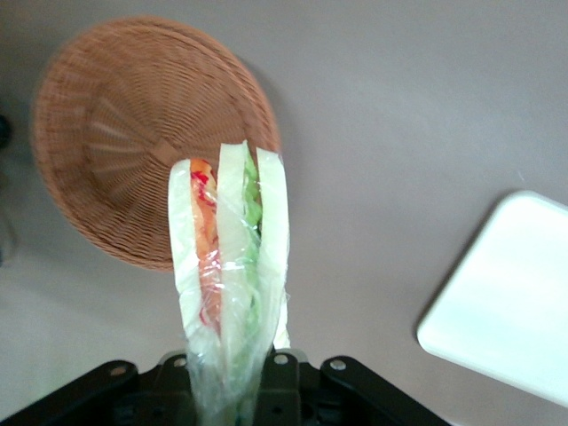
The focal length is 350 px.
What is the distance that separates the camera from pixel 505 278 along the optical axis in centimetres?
47.7

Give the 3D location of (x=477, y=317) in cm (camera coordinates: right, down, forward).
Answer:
(28.0, 14.6, 50.0)

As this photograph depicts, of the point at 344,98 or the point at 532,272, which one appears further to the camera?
the point at 532,272

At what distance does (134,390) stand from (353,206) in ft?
1.27

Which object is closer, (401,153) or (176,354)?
(176,354)

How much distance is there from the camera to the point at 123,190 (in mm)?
462

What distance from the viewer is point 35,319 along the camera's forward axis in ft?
1.83

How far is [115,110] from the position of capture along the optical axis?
431mm

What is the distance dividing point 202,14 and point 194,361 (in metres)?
0.41

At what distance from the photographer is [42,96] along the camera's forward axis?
38.5cm

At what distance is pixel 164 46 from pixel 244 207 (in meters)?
0.33

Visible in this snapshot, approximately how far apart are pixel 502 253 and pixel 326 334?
275 millimetres

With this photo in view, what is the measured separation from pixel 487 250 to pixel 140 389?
1.579 feet

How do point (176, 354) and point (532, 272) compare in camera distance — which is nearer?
point (176, 354)

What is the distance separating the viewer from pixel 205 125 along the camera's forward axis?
1.402 ft

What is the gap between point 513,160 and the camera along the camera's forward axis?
427 mm

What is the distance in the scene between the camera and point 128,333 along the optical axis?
21.83 inches

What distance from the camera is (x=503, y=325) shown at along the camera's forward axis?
503mm

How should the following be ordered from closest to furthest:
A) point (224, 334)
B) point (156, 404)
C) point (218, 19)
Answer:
1. point (156, 404)
2. point (224, 334)
3. point (218, 19)

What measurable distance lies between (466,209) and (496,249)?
7.4cm

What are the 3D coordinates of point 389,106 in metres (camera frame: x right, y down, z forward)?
(0.125, -0.134, 0.416)

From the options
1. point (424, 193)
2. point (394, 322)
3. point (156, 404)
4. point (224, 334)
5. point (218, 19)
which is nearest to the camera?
point (156, 404)

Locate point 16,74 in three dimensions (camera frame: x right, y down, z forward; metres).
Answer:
(-0.340, -0.180, 0.433)
